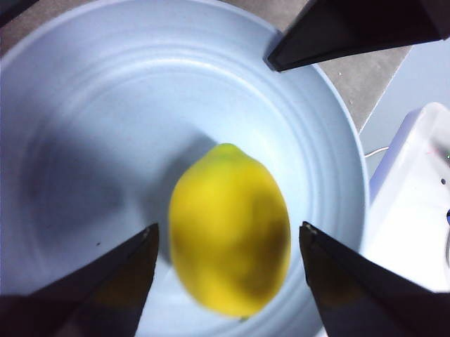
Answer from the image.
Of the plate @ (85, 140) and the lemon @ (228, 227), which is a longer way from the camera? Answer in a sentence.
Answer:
Between the plate @ (85, 140) and the lemon @ (228, 227), the object deeper in the scene is the plate.
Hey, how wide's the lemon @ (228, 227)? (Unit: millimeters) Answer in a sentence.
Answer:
The breadth of the lemon @ (228, 227) is about 57 mm.
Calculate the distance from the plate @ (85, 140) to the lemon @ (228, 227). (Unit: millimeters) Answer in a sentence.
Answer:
The plate @ (85, 140) and the lemon @ (228, 227) sit about 109 mm from each other.
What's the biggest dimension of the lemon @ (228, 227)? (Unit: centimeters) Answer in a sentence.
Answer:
The span of the lemon @ (228, 227) along its longest direction is 8.3 cm.
